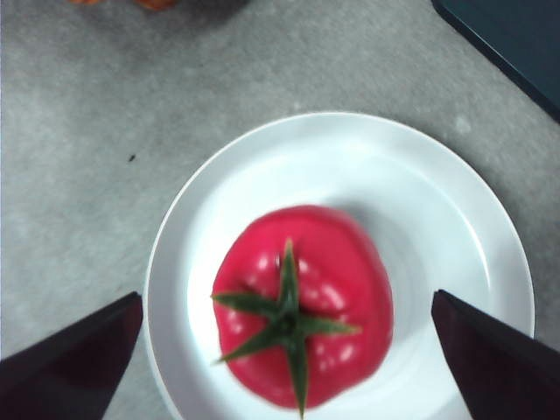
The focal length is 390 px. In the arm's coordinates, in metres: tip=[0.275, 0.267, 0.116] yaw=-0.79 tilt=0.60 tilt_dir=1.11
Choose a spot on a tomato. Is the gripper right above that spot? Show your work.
Tomato: pixel (304, 306)
Spot straight below the gripper: (299, 301)
Offset right in the picture ≈ 0.001 m
Offset up in the picture ≈ -0.002 m
Picture right, in the arm's axes = (cos(yaw), sin(yaw)) = (cos(-0.79), sin(-0.79)) = (0.704, -0.710)
Picture up, in the arm's axes = (-sin(yaw), cos(yaw)) = (0.710, 0.704)
Move = offset right * picture right + offset up * picture up = 0.001 * (0.704, -0.710) + (-0.002) * (0.710, 0.704) = (-0.001, -0.002) m
Goal = tip + move = (0.275, 0.267) + (-0.001, -0.002) = (0.274, 0.265) m
Distance to move = sqrt((-0.001)^2 + (-0.002)^2) = 0.002 m
Lined up (within 0.02 m)? 0.002 < 0.02, so yes
